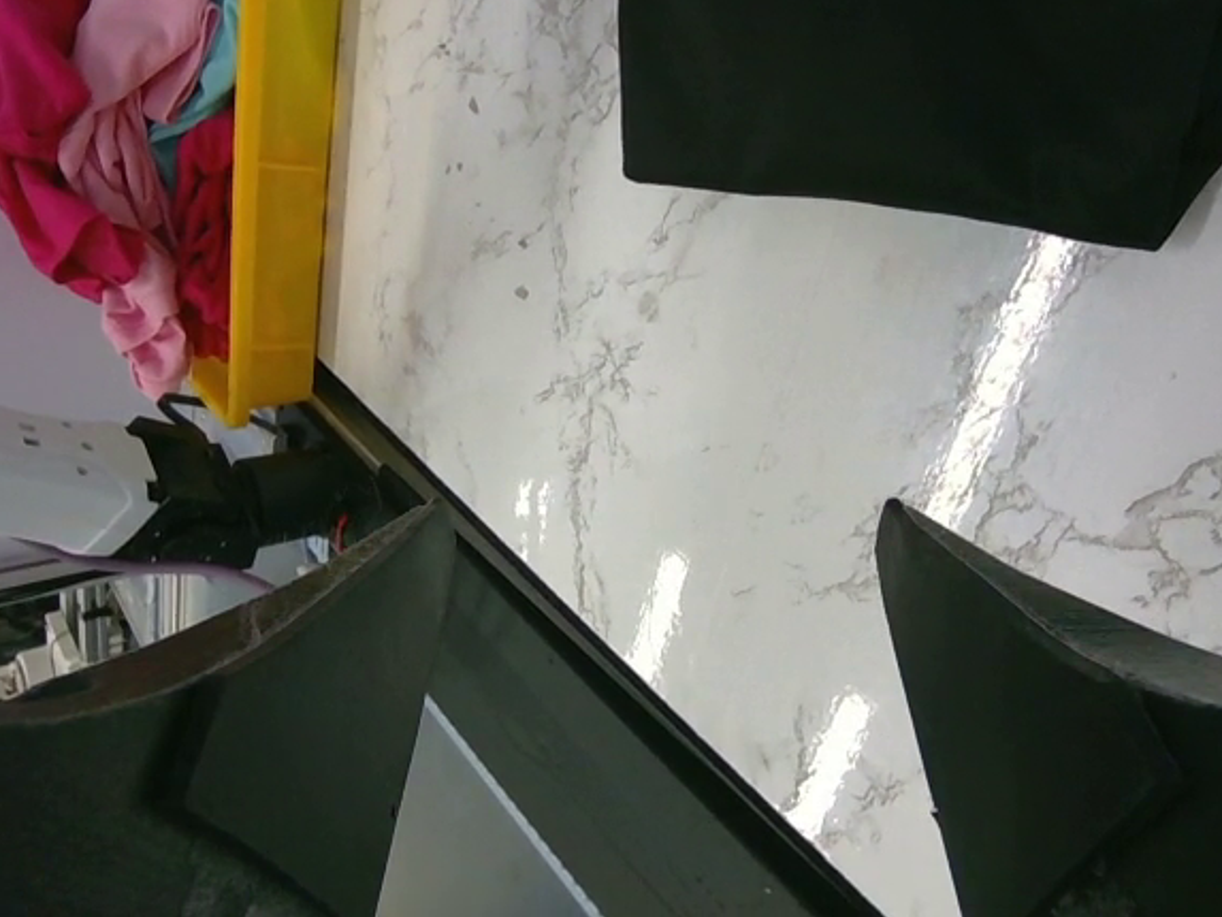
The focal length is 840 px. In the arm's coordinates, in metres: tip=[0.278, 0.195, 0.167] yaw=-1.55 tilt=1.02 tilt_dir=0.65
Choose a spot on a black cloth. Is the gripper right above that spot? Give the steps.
Black cloth: pixel (1039, 62)
Where the gripper would land: (1009, 437)
Gap right in the picture ≈ 0.016 m
Gap up in the picture ≈ 0.105 m
Picture right, in the arm's axes = (cos(yaw), sin(yaw)) = (cos(-1.55), sin(-1.55)) = (0.021, -1.000)
Picture up, in the arm's axes = (-sin(yaw), cos(yaw)) = (1.000, 0.021)
Move = gap right · picture right + gap up · picture up = 0.016 · (0.021, -1.000) + 0.105 · (1.000, 0.021) = (0.105, -0.014) m
Goal = tip + move = (0.278, 0.195) + (0.105, -0.014) = (0.383, 0.181) m
Distance to move = √(0.105² + (-0.014)²) = 0.106 m
Lined up (within 0.02 m)? 0.106 ≥ 0.02, so no
